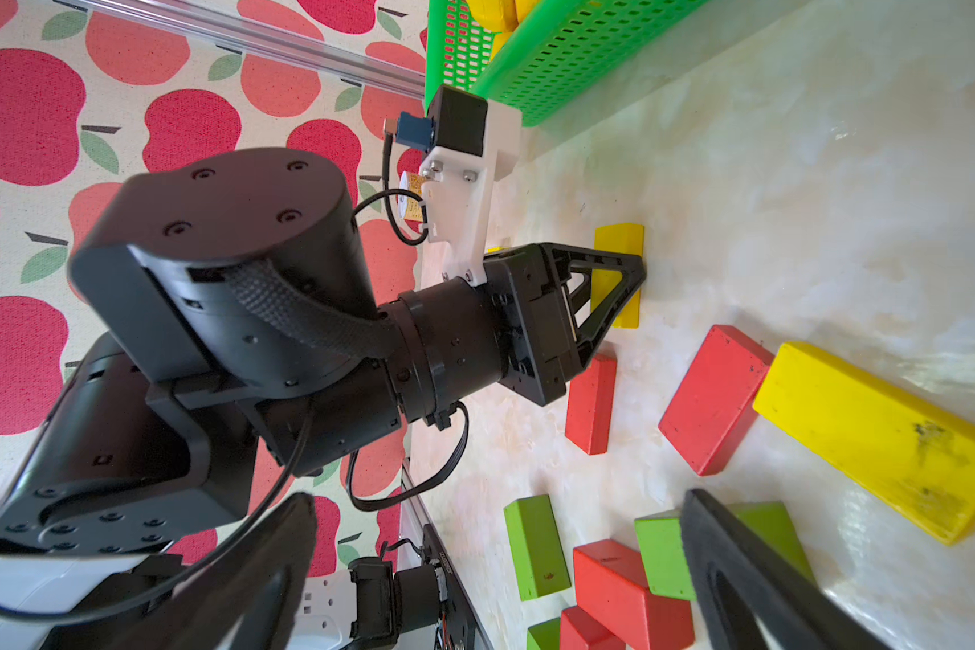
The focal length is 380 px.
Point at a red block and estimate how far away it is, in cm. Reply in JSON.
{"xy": [709, 416], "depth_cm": 17.7}
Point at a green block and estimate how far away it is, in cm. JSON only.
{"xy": [530, 518], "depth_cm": 29.9}
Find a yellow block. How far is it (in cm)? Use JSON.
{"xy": [910, 452], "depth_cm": 11.7}
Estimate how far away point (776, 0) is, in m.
0.174
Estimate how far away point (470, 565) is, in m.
0.450
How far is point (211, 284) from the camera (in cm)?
10.1
